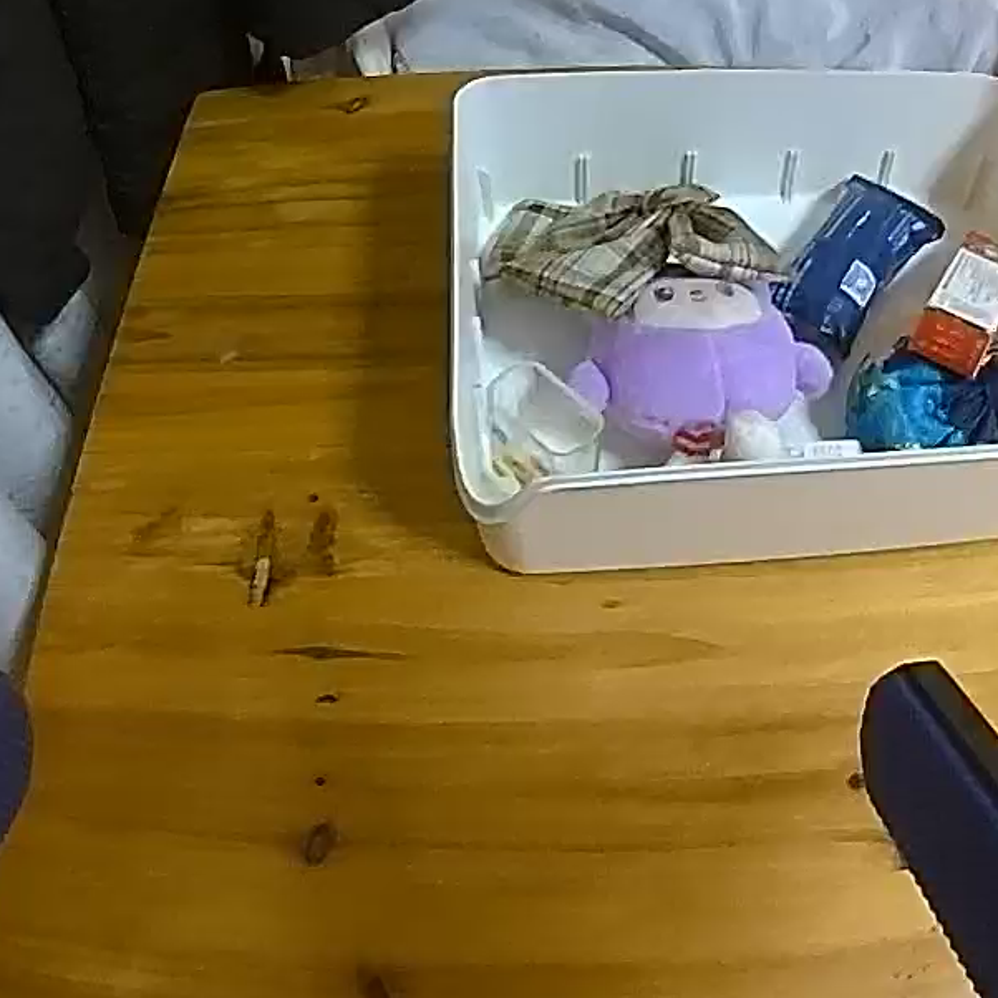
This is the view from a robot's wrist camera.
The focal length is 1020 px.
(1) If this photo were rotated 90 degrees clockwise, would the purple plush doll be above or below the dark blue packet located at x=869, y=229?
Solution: above
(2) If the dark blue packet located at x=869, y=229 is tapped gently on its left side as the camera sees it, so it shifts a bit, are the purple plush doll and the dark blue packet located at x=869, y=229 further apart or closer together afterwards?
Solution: further apart
